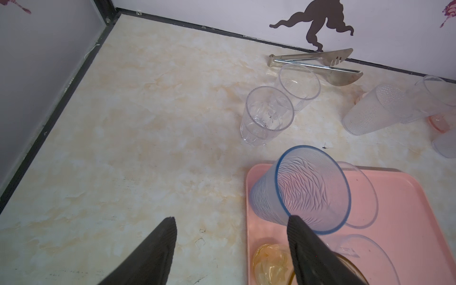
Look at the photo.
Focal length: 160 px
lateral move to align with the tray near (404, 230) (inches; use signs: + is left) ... -13.1
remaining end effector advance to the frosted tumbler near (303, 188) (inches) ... 4.6
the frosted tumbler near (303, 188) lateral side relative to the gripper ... right
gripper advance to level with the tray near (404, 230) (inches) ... 5.1
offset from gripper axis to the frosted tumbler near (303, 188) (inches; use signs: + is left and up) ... (-4.3, -3.3)
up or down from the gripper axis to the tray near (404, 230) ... down
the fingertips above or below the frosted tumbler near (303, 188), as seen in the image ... below
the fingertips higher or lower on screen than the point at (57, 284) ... higher
